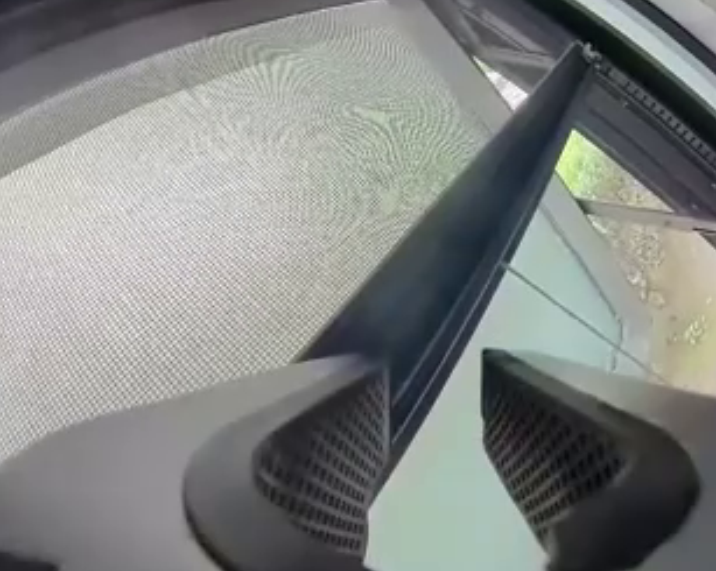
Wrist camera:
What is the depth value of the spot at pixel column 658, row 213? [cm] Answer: It's about 41.4 centimeters away.
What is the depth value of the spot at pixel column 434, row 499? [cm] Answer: It's about 34.9 centimeters away.
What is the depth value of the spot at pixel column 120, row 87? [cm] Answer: It's about 26.2 centimeters away.
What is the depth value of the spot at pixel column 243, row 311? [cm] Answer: It's about 30.1 centimeters away.
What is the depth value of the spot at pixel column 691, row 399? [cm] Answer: It's about 5.9 centimeters away.
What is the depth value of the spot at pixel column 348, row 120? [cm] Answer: It's about 37.3 centimeters away.
